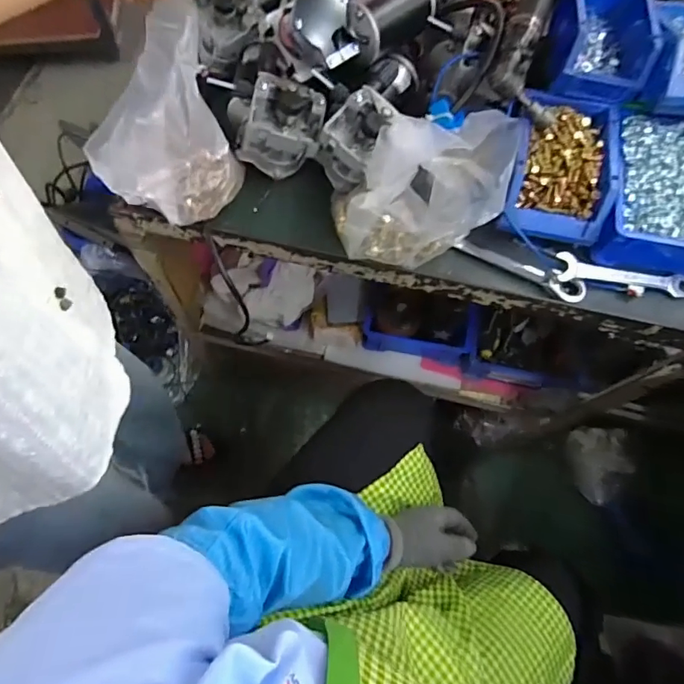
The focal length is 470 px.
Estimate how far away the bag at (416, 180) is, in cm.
52.3
